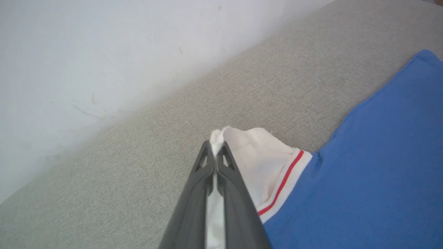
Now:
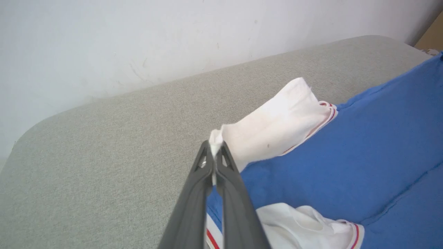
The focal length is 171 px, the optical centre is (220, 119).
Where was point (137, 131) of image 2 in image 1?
[103, 222]
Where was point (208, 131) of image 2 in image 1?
hidden
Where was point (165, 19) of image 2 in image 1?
[97, 39]
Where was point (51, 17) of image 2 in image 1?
out of view
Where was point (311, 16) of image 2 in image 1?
out of view
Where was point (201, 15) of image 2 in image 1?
[145, 19]
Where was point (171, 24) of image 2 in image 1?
[108, 43]
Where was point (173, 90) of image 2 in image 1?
[138, 136]
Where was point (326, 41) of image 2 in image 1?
[306, 9]
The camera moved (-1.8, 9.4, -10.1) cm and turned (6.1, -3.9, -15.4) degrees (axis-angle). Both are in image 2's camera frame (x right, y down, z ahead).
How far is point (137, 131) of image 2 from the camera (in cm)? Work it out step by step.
Same point in image 1: (103, 222)
Lens distortion: small
Without the rotation = (103, 222) rotated by (-6.1, 3.9, 15.4) degrees = (88, 208)
Shift in y = 208 − 131 = 77 px
Pixels from centre = 208 − 119 = 89 px
Depth = (focal length × move down − pixels from centre × move ahead) ÷ shift = (171 × 9.4 − 89 × (-10.1)) ÷ 77 = (1607.4 − (-898.9)) ÷ 77 = 2506.3 ÷ 77 = 32.5 cm
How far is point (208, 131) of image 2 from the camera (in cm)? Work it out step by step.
Same point in image 1: hidden, so can't triangulate
Estimated depth ≈ 30.0 cm
